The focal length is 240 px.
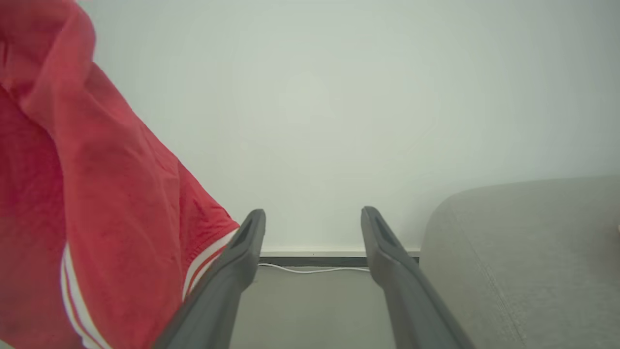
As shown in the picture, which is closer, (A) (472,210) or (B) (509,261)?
(B) (509,261)

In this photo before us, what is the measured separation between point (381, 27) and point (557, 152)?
1.544 ft

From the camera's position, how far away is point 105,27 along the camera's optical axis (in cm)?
55.3

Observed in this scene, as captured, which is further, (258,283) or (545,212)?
(258,283)

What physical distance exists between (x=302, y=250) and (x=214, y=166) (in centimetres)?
38.4

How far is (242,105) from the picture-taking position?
1.943 feet

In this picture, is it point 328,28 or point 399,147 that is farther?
point 399,147

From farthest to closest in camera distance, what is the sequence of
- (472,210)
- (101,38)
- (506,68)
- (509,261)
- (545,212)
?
(101,38) → (506,68) → (472,210) → (545,212) → (509,261)

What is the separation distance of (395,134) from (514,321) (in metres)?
0.420

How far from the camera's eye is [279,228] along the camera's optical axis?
771 millimetres

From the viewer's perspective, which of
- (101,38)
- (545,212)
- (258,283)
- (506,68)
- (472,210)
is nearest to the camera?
(545,212)

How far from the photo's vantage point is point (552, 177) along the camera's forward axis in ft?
1.728

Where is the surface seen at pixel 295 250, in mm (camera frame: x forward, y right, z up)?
(803, -46, -194)

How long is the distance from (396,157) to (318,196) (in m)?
0.233

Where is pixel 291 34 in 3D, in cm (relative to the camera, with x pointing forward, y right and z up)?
(49.5, -3.6, 33.2)

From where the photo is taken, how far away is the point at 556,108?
46.1 cm

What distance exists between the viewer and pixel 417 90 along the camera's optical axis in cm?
50.1

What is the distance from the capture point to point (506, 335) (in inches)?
8.90

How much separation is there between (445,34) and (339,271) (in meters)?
0.667

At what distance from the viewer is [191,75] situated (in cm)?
57.9

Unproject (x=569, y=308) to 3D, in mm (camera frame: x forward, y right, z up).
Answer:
(206, 242, -107)

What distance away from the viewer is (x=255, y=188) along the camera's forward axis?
2.334 feet

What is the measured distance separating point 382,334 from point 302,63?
65.3 centimetres
